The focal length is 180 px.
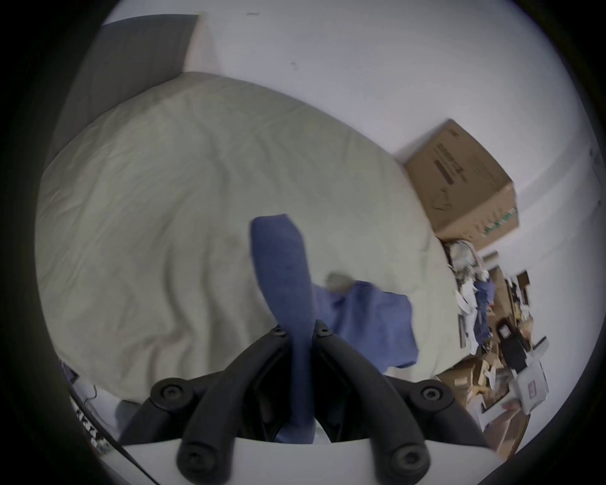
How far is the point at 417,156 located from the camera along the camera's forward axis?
36.68 inches

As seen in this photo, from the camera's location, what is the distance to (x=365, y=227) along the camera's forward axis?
0.45 metres

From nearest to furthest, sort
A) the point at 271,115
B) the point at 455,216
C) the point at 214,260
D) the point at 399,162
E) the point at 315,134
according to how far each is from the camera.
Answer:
the point at 214,260 < the point at 271,115 < the point at 315,134 < the point at 455,216 < the point at 399,162

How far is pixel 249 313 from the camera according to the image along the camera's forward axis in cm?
23.0

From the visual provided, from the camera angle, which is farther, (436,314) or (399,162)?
(399,162)

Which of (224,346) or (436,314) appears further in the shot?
(436,314)

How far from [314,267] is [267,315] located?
0.12 m

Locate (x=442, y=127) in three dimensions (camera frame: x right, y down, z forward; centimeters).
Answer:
(87.8, -73.3, 74.0)

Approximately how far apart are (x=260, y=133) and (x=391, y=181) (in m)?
0.60

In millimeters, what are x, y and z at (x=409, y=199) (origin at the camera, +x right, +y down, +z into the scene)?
(500, -205, 735)

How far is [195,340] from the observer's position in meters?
0.18

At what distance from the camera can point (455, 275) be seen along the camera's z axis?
664 mm

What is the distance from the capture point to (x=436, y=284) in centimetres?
52.0

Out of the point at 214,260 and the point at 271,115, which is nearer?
the point at 214,260

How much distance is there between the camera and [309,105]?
0.76m

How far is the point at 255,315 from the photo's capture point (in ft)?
0.76

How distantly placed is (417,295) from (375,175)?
470mm

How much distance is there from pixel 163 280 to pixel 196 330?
0.267 ft

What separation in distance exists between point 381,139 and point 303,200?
90.7cm

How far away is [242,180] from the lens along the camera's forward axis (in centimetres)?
33.0

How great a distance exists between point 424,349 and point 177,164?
731 millimetres

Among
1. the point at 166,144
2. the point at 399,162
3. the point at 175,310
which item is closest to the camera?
the point at 175,310

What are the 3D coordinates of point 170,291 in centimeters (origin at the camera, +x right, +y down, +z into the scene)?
(-17.6, 6.4, 19.0)
